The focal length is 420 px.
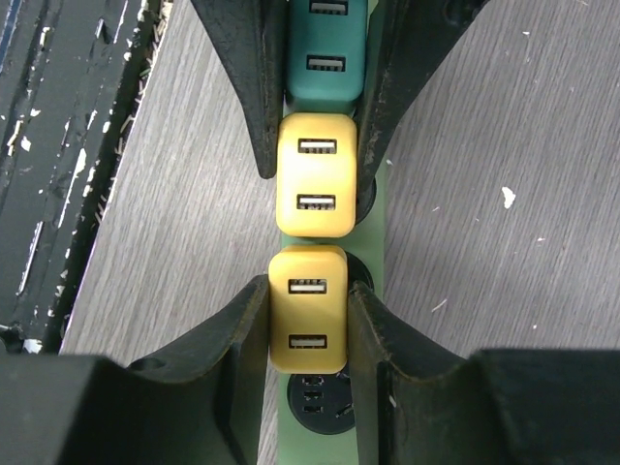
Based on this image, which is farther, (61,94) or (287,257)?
(61,94)

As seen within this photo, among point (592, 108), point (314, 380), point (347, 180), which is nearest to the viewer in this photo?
point (347, 180)

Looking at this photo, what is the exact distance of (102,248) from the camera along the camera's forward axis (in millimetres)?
212

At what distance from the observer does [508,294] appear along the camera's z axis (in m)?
0.210

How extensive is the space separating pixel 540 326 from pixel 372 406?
162 millimetres

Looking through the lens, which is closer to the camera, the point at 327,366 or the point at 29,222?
the point at 327,366

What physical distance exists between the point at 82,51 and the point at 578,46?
0.813 ft

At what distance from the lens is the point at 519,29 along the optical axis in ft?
0.681

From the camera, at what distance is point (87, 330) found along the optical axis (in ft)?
0.697

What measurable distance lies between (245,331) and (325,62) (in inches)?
3.34

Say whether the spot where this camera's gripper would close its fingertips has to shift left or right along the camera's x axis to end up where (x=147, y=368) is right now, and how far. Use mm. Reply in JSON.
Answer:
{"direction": "left", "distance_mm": 27}

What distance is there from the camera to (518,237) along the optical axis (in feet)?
0.687

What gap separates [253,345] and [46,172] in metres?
0.164

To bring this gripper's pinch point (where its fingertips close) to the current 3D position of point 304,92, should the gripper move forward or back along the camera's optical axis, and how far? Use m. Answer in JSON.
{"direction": "back", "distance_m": 0.018}

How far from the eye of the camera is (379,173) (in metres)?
0.180

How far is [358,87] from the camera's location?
131mm

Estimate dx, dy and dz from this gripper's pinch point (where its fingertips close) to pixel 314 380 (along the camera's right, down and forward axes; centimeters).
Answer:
(0.3, 4.1, 2.1)

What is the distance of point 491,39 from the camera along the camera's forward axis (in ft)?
0.682

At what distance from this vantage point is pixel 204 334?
94 mm

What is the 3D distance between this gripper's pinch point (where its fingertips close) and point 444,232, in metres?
0.093

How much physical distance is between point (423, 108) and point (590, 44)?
9.0 centimetres

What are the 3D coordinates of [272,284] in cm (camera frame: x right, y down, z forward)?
(-1.2, 1.7, 13.5)

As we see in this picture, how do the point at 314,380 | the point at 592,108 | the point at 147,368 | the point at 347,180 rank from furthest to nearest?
1. the point at 592,108
2. the point at 314,380
3. the point at 347,180
4. the point at 147,368

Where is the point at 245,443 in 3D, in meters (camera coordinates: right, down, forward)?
(-0.016, 0.053, 0.105)

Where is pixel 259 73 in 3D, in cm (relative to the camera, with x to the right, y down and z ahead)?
(-1.3, -4.1, 10.9)

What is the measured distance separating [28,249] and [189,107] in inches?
4.26

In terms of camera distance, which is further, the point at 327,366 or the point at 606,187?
the point at 606,187
